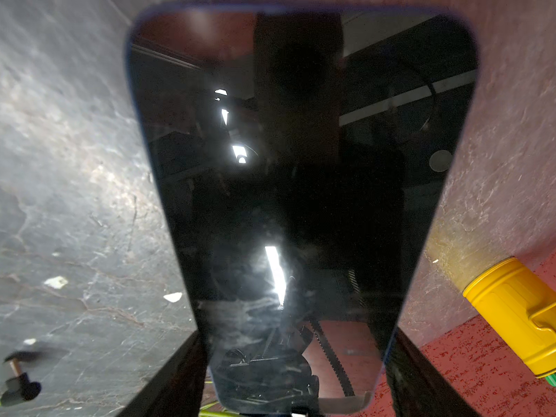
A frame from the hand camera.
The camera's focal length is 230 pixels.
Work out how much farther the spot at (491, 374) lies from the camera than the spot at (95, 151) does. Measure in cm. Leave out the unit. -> 45.7
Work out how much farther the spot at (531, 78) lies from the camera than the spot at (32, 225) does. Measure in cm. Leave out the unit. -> 2.8
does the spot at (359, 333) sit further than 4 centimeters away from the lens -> Yes.
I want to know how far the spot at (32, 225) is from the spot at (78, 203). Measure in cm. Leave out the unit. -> 1.6
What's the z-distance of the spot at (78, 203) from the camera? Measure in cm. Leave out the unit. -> 8.6
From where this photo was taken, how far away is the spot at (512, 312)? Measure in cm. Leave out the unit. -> 28.7
